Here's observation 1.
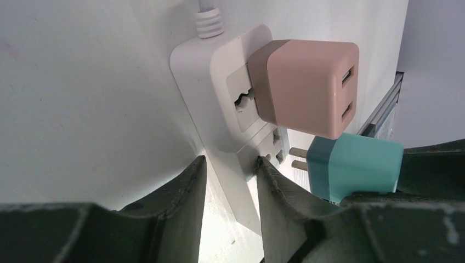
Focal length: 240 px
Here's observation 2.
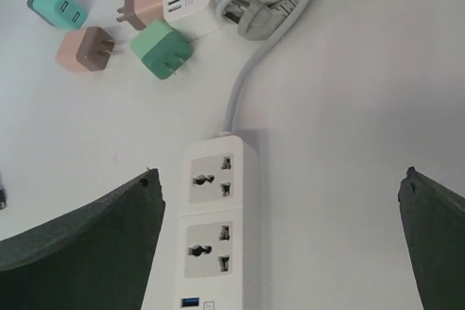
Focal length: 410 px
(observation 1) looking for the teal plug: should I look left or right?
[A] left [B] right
B
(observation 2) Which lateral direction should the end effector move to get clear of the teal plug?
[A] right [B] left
A
